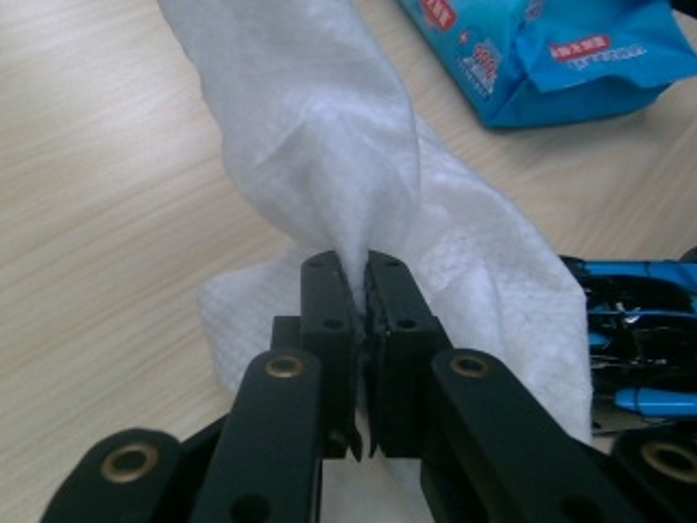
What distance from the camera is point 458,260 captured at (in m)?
0.11

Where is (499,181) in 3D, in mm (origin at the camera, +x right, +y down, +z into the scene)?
(77, -41, 252)

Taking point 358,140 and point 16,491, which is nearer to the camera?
point 358,140

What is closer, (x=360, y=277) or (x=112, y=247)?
(x=360, y=277)

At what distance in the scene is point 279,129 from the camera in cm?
10.5

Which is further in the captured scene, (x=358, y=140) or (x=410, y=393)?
(x=358, y=140)

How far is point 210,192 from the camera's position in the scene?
22.2 cm

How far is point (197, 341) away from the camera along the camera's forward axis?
178mm

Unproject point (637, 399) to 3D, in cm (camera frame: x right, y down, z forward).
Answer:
(9.4, 4.5, 16.3)

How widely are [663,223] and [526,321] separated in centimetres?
18.6

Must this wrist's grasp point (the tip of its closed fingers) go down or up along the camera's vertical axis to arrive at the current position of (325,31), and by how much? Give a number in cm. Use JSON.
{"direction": "up", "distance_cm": 5.9}

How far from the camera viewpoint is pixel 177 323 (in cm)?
18.1

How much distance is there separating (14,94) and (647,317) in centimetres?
31.7

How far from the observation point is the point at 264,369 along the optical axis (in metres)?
0.07

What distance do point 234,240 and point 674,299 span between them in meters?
0.17

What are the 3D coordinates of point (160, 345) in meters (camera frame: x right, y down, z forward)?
(-0.072, 0.032, 0.175)

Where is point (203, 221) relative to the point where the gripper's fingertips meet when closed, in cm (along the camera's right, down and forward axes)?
(-6.6, -2.6, 9.8)

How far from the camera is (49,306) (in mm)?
178

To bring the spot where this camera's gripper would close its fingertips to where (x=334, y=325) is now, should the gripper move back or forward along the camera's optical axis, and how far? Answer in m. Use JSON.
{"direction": "back", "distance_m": 0.036}

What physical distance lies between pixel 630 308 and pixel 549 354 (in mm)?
86

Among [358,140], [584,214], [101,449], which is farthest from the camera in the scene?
[584,214]

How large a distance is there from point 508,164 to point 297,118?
185 millimetres

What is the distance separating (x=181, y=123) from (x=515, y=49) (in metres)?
0.18

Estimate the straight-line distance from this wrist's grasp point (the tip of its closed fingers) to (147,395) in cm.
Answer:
9.6

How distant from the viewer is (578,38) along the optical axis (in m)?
0.27

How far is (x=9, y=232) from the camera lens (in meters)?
0.20

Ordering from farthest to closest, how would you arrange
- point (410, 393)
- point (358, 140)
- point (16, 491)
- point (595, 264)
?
point (595, 264) → point (16, 491) → point (358, 140) → point (410, 393)
